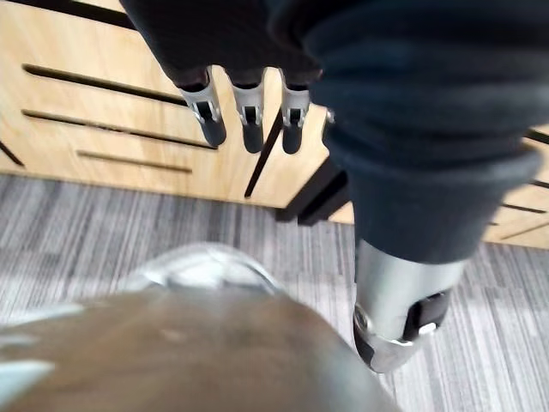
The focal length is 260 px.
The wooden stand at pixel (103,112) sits 41 cm from the camera.
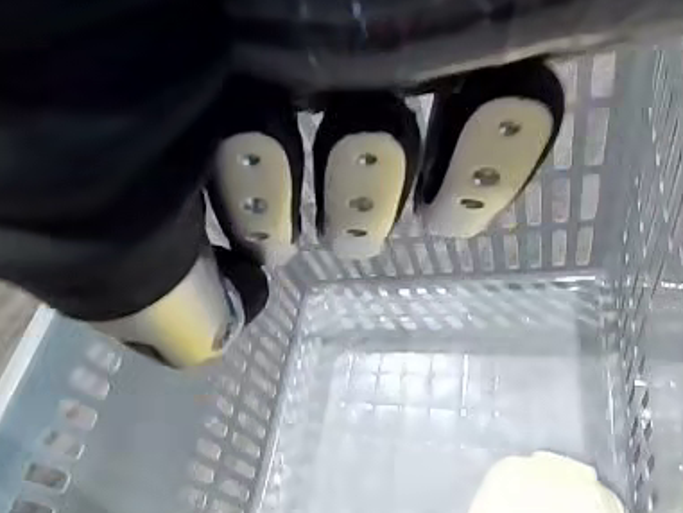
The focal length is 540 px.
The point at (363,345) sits 39 cm from the camera.
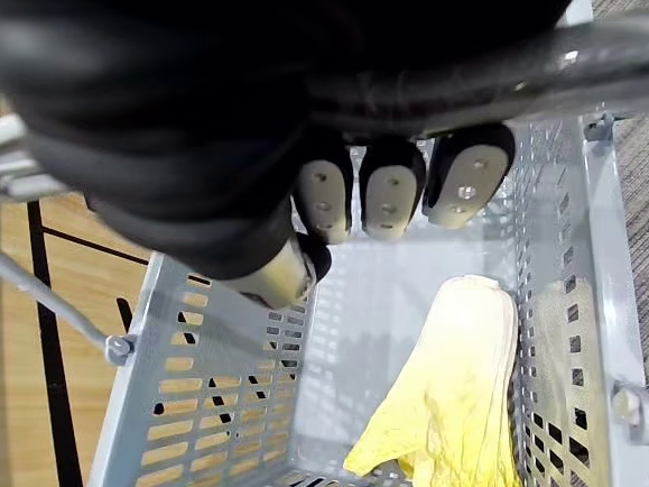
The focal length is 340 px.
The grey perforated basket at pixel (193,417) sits 22 cm from the camera.
